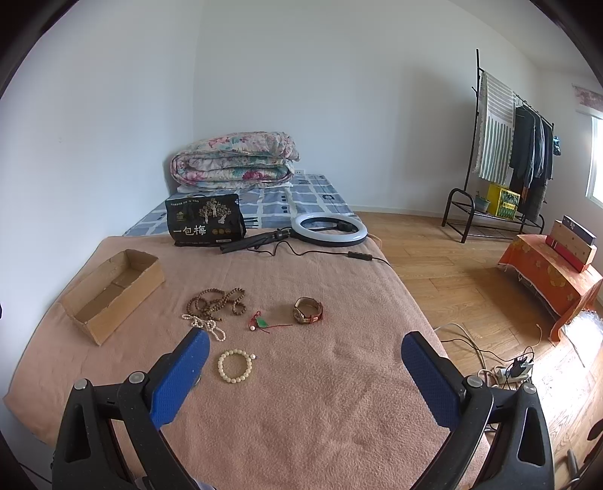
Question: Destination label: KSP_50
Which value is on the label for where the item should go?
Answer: KSP_50

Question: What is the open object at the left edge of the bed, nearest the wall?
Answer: A brown cardboard box

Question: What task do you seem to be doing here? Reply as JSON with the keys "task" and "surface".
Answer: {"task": "sorting or picking up jewellery", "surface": "bed"}

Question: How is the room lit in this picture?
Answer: Brightly, with daylight from the right

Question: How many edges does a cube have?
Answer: 12

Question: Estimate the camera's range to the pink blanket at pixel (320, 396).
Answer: approx. 0.30 metres

